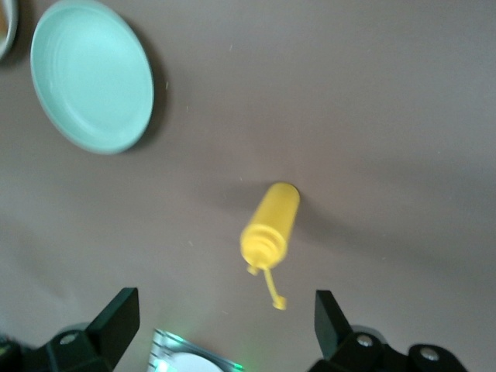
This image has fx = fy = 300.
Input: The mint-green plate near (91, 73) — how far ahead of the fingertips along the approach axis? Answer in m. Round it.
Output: That'd be 0.31 m.
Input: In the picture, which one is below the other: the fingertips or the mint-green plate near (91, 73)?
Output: The fingertips appear below the mint-green plate near (91, 73) in the picture.
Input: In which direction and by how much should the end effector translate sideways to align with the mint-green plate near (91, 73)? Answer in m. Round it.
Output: About 0.22 m to the left, I think.
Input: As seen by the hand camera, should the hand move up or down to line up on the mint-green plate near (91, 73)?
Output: Direction: up.
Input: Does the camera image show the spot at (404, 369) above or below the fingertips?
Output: The spot at (404, 369) appears below the fingertips in the camera image.
